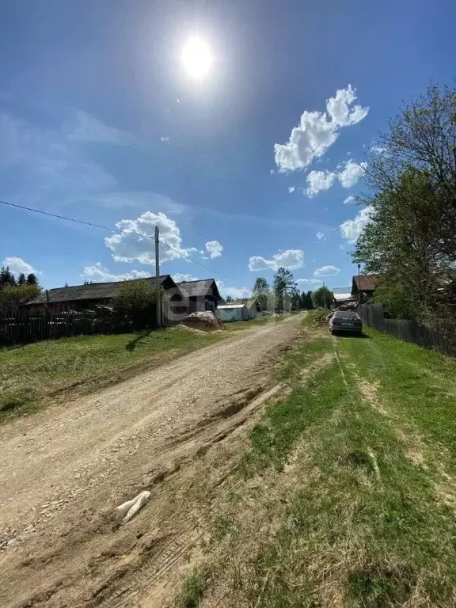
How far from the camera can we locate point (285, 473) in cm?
372

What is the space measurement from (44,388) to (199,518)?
6347 millimetres

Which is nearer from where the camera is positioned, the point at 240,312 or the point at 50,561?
the point at 50,561

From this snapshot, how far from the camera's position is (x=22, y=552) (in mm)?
2779

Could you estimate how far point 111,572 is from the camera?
247 cm

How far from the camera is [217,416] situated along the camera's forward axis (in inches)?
228

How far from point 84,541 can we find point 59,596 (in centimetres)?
52

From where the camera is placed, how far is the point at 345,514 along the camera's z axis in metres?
2.87

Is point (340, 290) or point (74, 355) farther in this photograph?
point (340, 290)

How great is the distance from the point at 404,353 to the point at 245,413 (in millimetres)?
8640

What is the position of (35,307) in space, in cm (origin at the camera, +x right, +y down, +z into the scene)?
(-2413, 45, 3781)

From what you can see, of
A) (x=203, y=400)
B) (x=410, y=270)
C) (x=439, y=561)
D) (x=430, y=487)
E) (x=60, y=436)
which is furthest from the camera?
(x=410, y=270)

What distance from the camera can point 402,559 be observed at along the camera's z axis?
2320mm

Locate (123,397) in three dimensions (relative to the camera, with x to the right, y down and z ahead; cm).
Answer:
(-244, 220, 709)

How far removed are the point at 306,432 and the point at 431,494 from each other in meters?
1.84

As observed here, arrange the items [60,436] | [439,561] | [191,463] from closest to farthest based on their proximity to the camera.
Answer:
[439,561], [191,463], [60,436]

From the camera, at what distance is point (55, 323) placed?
16250mm

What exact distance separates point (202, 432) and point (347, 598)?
3.31m

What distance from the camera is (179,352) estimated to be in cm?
1302

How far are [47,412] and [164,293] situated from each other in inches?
672

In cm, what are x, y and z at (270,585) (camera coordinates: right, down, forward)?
(31, 206, 221)

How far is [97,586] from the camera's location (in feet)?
7.75

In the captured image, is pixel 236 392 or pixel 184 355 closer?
pixel 236 392
